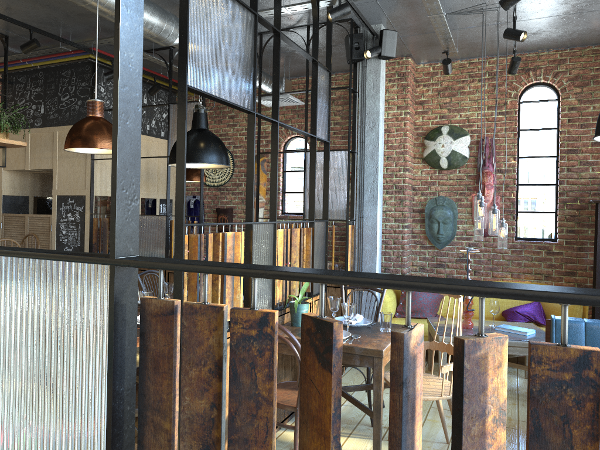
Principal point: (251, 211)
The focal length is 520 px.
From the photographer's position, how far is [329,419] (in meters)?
0.58

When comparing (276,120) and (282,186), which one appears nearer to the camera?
(276,120)

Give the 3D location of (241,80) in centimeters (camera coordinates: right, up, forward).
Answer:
(-6, 75, 297)

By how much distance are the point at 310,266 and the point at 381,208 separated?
4.76 ft

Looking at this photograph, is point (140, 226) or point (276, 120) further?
point (140, 226)

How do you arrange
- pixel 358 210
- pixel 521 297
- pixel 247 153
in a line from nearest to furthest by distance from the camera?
pixel 521 297, pixel 247 153, pixel 358 210

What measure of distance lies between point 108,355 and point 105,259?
13 cm

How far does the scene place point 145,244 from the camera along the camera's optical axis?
5.96 m

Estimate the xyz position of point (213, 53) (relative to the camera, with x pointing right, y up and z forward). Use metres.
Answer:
(-0.20, 0.83, 2.70)

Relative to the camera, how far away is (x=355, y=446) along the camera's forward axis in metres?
3.31

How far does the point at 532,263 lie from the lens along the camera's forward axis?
5.71 meters

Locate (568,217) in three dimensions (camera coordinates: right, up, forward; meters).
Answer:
(3.42, -0.06, 5.56)

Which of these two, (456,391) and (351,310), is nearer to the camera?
(456,391)

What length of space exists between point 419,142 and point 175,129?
294 cm

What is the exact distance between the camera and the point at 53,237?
6601 mm

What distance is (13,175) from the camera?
7219 mm

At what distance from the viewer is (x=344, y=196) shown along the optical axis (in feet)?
16.0

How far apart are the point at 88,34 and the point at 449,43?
12.1ft

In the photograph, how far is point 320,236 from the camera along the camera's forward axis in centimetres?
423

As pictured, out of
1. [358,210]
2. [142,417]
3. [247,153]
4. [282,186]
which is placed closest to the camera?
[142,417]

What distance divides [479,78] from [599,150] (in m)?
1.47

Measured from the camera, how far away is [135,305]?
76 cm

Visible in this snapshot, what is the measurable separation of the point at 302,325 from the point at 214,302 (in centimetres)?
219
